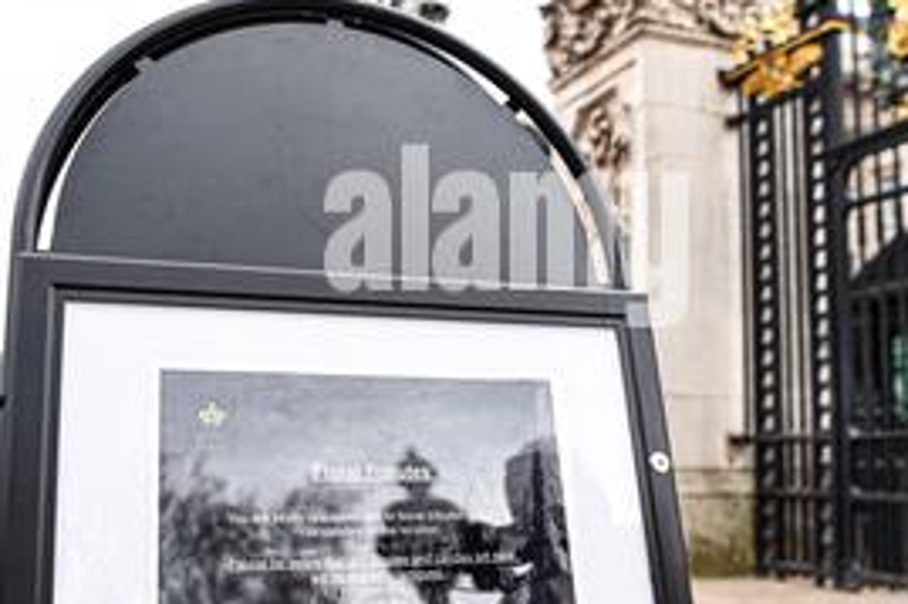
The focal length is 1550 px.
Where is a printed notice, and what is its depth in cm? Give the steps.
Location: (359, 528)
Edge pixels: (160, 531), (565, 528)
Size in pixels = √((565 − 160)² + (531 − 528)²) = 405 px
Physical size ≈ 43.4 cm
Depth = focal length × physical size ÷ size in pixels = 1550 × 43.4 ÷ 405 = 166.1 cm
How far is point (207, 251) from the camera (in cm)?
172.0
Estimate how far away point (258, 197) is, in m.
1.758
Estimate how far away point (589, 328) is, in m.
1.817
